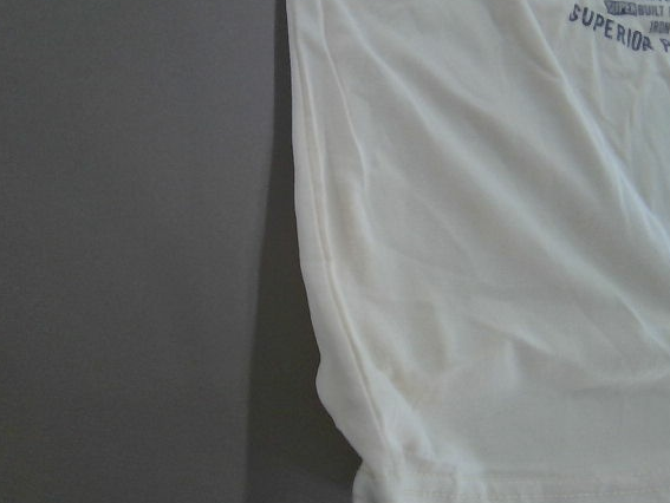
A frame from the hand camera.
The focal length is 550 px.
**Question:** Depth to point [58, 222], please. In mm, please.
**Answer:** 186 mm

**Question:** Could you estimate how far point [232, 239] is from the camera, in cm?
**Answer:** 20.1 cm

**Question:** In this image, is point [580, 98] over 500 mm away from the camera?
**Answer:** no

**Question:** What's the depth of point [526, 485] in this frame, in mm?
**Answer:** 215 mm

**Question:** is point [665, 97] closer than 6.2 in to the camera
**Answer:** no

